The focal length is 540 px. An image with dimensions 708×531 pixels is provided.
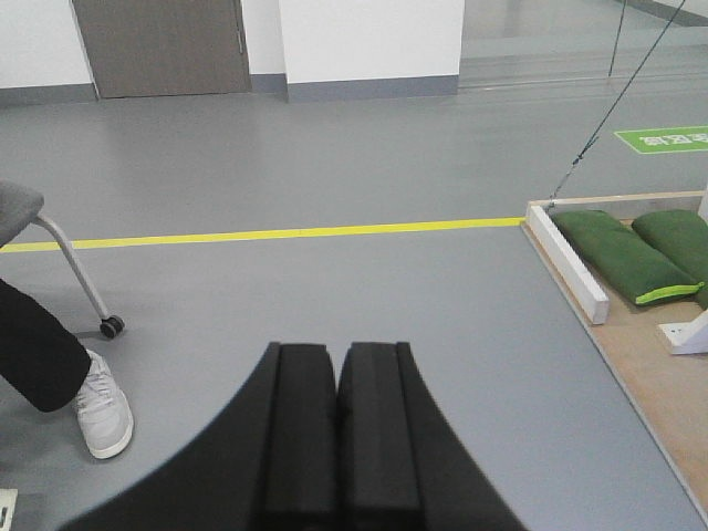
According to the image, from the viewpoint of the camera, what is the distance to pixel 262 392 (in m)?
0.107

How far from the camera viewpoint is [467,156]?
2366mm

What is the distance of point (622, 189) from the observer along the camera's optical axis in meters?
2.074

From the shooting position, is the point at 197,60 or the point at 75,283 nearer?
the point at 75,283

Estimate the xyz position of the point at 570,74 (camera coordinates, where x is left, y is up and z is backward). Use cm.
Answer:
(-132.5, 96.3, -317.5)

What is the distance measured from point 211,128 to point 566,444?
2.252 meters

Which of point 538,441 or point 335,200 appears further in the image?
point 335,200

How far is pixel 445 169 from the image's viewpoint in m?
2.267

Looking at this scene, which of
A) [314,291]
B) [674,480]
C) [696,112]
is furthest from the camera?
[696,112]

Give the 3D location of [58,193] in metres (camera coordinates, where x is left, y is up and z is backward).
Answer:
(1.159, 0.198, -2.255)

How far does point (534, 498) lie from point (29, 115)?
3245 millimetres

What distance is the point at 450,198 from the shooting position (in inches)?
80.65

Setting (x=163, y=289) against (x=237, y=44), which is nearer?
(x=163, y=289)

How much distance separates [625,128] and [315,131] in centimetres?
145.4

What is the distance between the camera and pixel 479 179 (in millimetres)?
2173

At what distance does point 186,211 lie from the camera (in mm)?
2065

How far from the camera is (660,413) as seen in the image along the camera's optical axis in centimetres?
116.7

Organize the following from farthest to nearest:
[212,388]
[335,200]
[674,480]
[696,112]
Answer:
[696,112], [335,200], [212,388], [674,480]

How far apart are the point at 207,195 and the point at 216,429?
7.051 ft

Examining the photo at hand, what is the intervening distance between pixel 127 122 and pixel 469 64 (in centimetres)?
192.4

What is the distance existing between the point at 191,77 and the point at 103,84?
0.527m

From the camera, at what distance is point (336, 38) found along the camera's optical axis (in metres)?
2.906

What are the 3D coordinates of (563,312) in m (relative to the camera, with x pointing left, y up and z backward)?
(-0.597, -0.191, -1.472)
